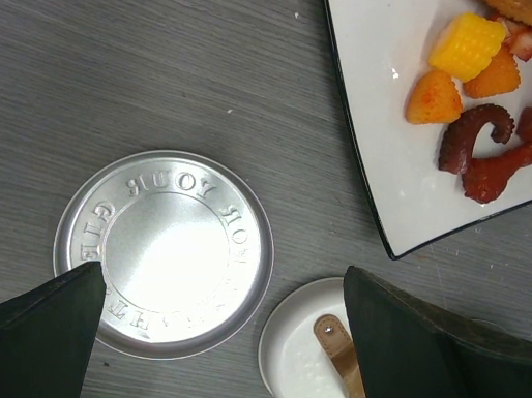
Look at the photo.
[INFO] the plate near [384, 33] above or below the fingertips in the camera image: Above.
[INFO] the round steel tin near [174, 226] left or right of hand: Left.
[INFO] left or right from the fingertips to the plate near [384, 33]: Right.
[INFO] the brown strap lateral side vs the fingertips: Right.
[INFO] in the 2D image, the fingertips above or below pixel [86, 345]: Above.
